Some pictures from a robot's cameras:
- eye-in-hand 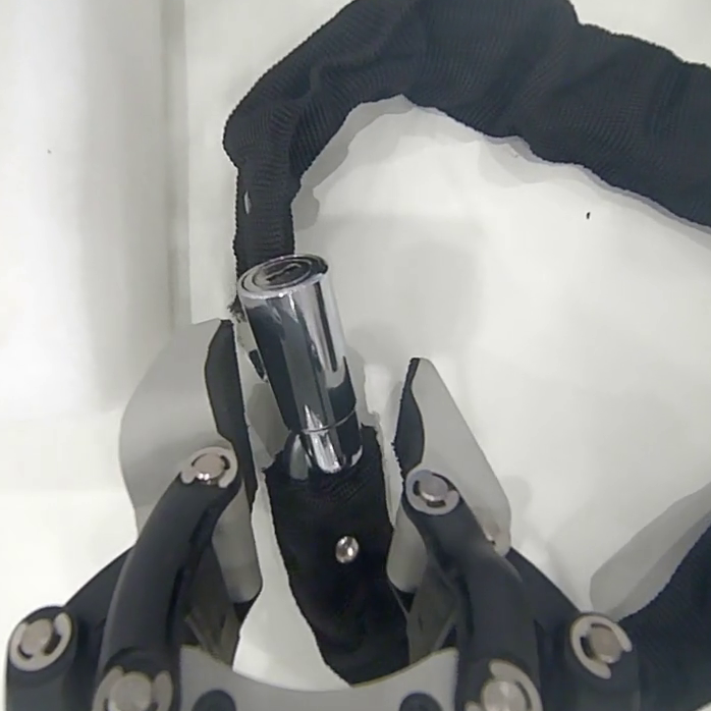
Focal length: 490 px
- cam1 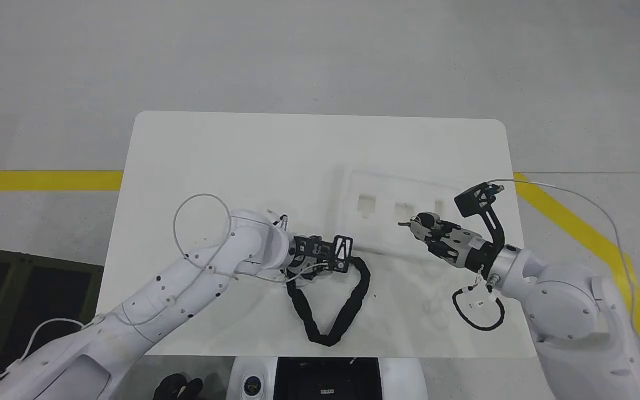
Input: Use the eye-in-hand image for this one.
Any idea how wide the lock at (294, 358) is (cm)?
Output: 1.7 cm
